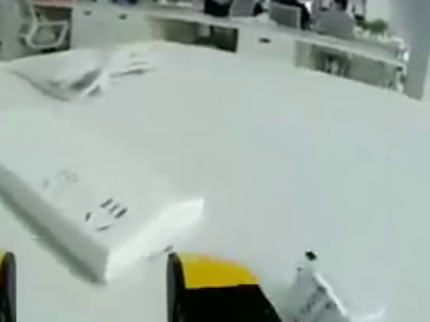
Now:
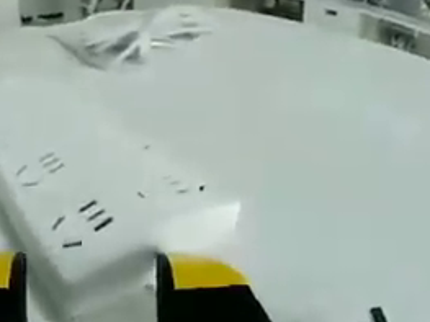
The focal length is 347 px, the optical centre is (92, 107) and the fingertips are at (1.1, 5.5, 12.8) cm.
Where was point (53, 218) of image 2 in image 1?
[84, 213]
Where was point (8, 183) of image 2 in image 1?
[38, 194]
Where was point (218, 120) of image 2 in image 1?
[175, 143]
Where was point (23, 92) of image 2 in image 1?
[23, 127]
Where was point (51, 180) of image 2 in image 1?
[71, 189]
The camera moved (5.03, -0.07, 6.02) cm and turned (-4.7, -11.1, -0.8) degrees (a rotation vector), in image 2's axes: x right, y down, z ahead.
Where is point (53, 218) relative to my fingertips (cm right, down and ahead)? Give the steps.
Same point in image 1: (84, 213)
Lens distortion: small
With the camera's turn undone = (84, 213) rotated by (4.7, 11.1, 0.8) degrees = (150, 184)
Parallax in x = 150 − 53 = 97 px
Pixels from centre = 150 − 92 = 58 px
Depth = (focal length × move right − pixels from centre × move ahead) ÷ parallax = (347 × 5.03 − 58 × 6.02) ÷ 97 = (1745.41 − 349.16) ÷ 97 = 1396.25 ÷ 97 = 14.4 cm
Right of the camera ≈ -1.7 cm
Down from the camera ≈ 4.8 cm
From the fingertips = (right, down, depth) − fingertips = (-1.7, 4.8, 14.4) − (1.1, 5.5, 12.8) = (-2.8, -0.7, 1.6) cm
Is that point where the fingertips would close? no
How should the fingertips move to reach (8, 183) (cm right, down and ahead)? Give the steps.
Same point in image 1: (38, 194)
Lens distortion: small
With the camera's turn undone = (38, 194) rotated by (4.7, 11.1, 0.8) degrees = (105, 163)
Parallax in x = 105 − 8 = 97 px
Pixels from centre = 105 − 92 = 13 px
Depth = (focal length × move right − pixels from centre × move ahead) ÷ parallax = (347 × 5.03 − 13 × 6.02) ÷ 97 = (1745.41 − 78.26) ÷ 97 = 1667.15 ÷ 97 = 17.2 cm
Right of the camera ≈ -4.3 cm
Down from the camera ≈ 3.9 cm
From the fingertips = (right, down, depth) − fingertips = (-4.3, 3.9, 17.2) − (1.1, 5.5, 12.8) = (-5.4, -1.6, 4.4) cm
Is that point where the fingertips would close? no
